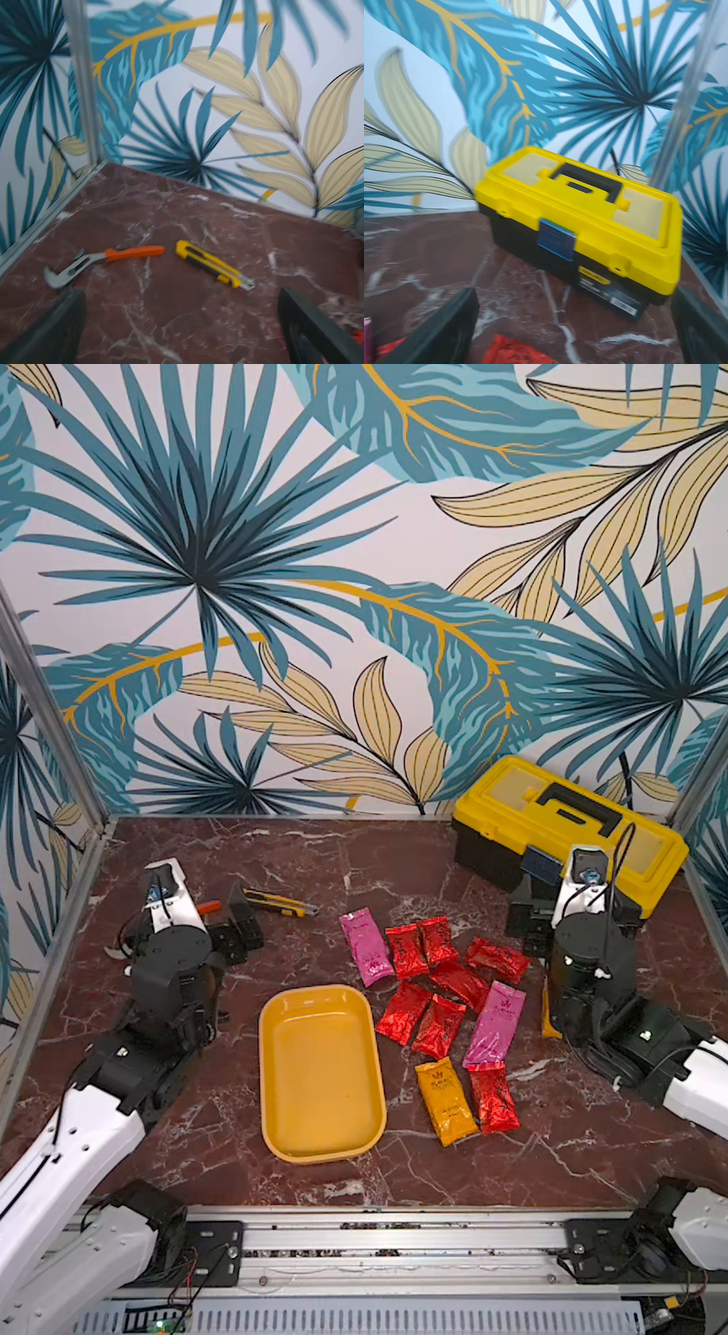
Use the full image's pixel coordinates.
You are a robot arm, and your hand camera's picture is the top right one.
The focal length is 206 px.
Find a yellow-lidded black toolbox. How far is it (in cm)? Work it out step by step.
Location: (580, 222)
Endpoints: (490, 168), (680, 273)
Size in pixels = √((680 - 490)² + (273 - 168)²) = 217 px
Real size ≈ 34.4 cm
Distance = focal length × real size / size in pixels = 206 × 34.4 / 217 = 32.7 cm
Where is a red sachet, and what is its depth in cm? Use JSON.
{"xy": [513, 352], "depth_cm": 30.0}
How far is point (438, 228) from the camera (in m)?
0.488
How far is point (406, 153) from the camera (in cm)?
46.7
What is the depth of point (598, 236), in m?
0.301
